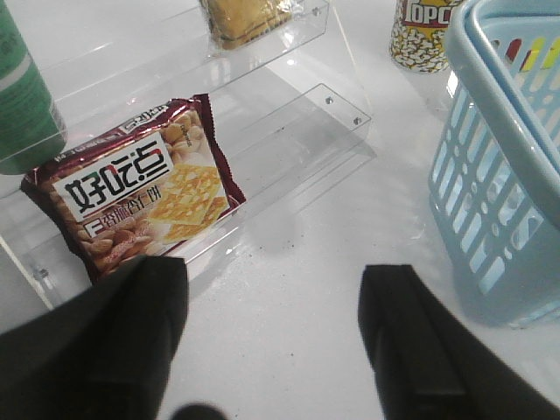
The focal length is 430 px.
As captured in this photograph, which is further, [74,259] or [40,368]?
[74,259]

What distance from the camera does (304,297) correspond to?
1.220 feet

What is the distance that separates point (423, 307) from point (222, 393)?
27.7cm

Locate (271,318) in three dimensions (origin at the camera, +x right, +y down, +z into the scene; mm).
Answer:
(-8, 107, 360)

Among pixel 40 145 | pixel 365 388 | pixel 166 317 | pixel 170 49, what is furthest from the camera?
pixel 170 49

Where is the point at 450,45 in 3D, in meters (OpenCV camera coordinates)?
(0.117, -0.101, 0.300)

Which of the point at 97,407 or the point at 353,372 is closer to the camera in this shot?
the point at 97,407

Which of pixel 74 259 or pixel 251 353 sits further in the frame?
pixel 74 259

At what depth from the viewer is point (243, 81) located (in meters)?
0.549

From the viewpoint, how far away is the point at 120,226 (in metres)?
0.326

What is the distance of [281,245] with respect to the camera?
40.3 centimetres

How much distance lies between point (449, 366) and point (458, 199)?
0.317 m

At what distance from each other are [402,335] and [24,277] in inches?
15.33

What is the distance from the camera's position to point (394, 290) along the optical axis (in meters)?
0.098

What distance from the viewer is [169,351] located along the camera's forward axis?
93 millimetres

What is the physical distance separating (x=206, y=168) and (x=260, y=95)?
205 millimetres

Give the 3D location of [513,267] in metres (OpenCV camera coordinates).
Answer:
(0.160, 0.053, 0.298)

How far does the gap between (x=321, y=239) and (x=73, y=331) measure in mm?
342

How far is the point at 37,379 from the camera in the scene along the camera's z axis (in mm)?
64

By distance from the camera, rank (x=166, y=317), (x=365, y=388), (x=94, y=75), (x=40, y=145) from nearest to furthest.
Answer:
(x=166, y=317) < (x=40, y=145) < (x=365, y=388) < (x=94, y=75)

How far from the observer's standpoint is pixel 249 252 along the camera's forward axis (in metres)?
0.398

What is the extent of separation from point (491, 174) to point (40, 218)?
1.301 ft

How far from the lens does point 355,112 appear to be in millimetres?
516
